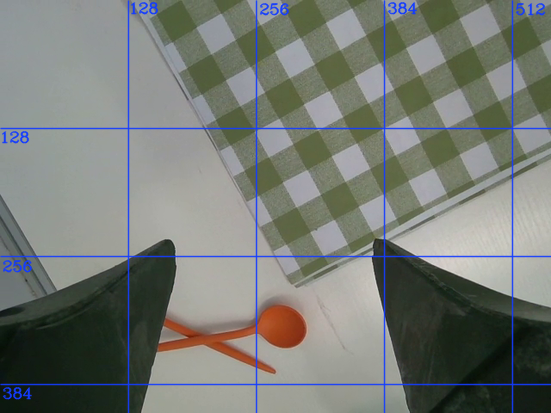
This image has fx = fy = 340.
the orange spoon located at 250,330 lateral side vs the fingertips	left
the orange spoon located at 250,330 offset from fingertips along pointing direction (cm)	2.8
